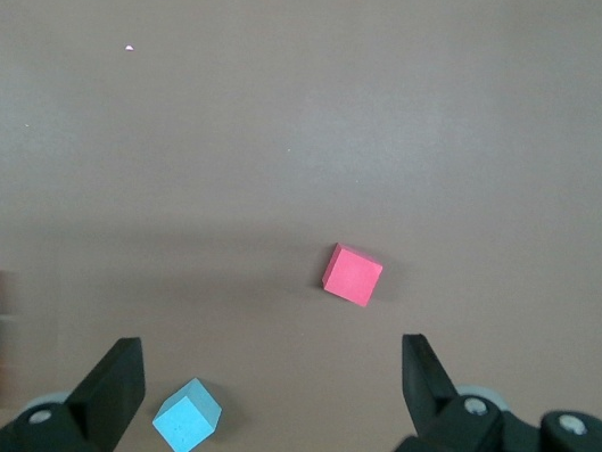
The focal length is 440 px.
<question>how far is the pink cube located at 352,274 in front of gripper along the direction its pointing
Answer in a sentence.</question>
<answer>In the pointing direction, the distance still to close between the jaws and the pink cube located at 352,274 is 15.7 inches.</answer>
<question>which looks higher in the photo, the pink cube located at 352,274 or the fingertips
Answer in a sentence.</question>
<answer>The pink cube located at 352,274 is higher in the photo.</answer>
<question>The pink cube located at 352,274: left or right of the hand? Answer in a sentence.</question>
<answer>The pink cube located at 352,274 lies to the gripper's right.</answer>
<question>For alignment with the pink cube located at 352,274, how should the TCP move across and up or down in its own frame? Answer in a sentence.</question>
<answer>Aligning the claw with the pink cube located at 352,274 in the tool frame takes 3.1 inches to the right and 4.3 inches down.</answer>
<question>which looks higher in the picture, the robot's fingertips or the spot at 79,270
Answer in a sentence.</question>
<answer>The spot at 79,270 is higher in the picture.</answer>
